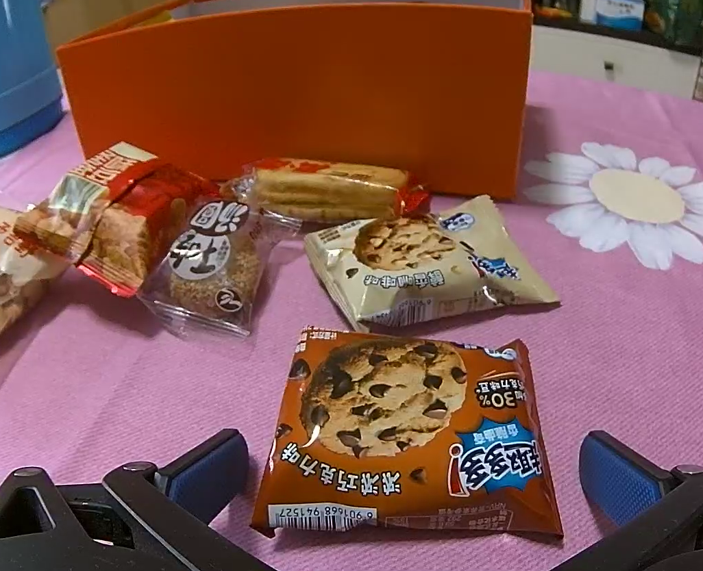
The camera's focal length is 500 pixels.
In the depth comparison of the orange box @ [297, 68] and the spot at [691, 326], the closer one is the spot at [691, 326].
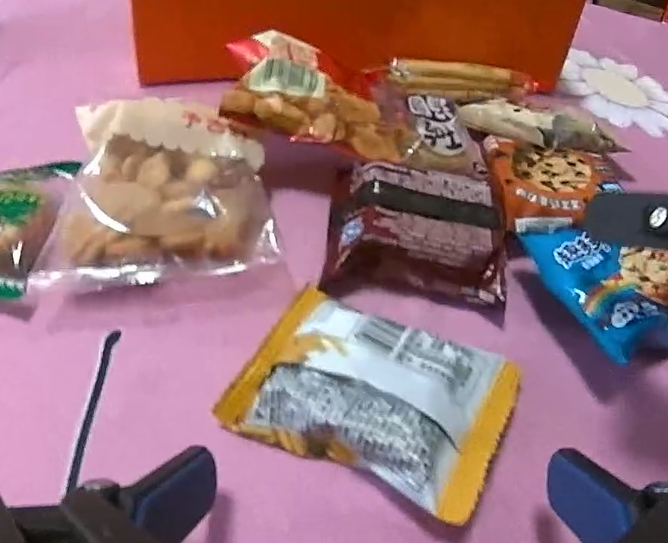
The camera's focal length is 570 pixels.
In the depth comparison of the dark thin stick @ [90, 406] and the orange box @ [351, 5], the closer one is the dark thin stick.
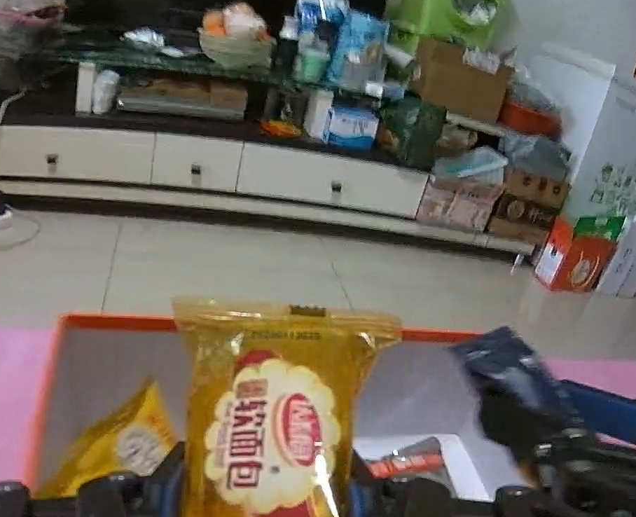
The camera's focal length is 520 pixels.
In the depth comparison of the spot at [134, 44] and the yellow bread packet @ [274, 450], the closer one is the yellow bread packet @ [274, 450].
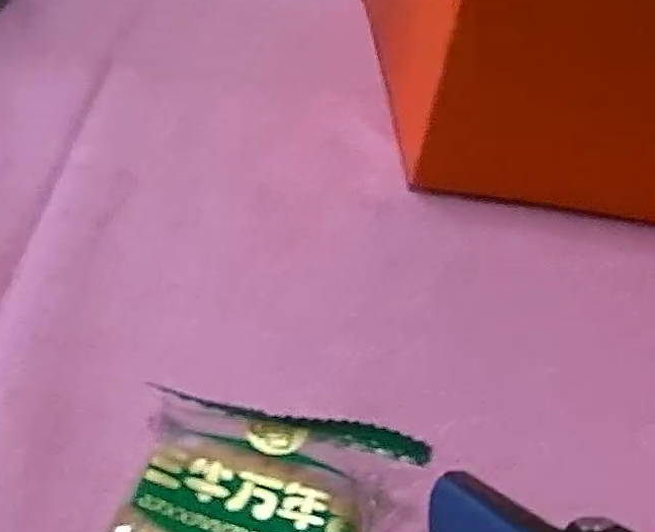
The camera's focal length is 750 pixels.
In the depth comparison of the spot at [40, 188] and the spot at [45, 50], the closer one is the spot at [40, 188].
